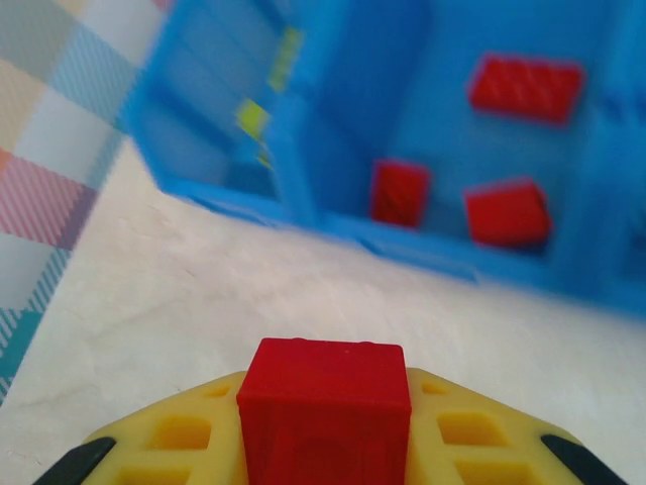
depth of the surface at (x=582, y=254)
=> 16.3 cm
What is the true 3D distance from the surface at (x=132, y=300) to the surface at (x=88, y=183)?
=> 22.2 cm
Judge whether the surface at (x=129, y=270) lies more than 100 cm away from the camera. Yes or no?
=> no
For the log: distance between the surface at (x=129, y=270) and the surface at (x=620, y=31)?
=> 41.8 cm
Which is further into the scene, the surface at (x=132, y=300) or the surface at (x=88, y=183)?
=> the surface at (x=88, y=183)
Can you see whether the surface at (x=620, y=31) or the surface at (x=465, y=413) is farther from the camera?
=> the surface at (x=620, y=31)
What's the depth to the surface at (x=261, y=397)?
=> 6.7 cm
